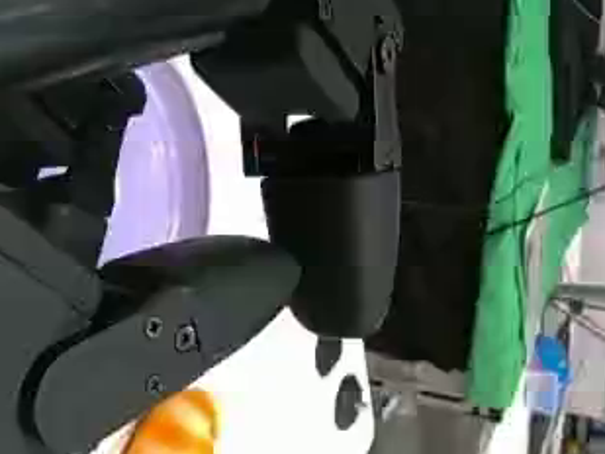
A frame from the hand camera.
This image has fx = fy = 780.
<question>Let me know the depth of the point at x=576, y=306. (Unit: millimetres)</question>
<answer>1555 millimeters</answer>
<question>is the point at x=482, y=32 closer than 2000 millimeters to the camera</question>
<answer>Yep</answer>
<question>Quick one: the point at x=510, y=26 or the point at x=582, y=331, which is farther out from the camera?</question>
<answer>The point at x=582, y=331</answer>
<question>Compute the depth of the point at x=529, y=339 in camera coordinates. (Unit: millimetres)</question>
<answer>1192 millimeters</answer>
<question>Estimate how far from the lens the point at x=418, y=421 is. (Unit: millimetres)</question>
<answer>3046 millimeters</answer>
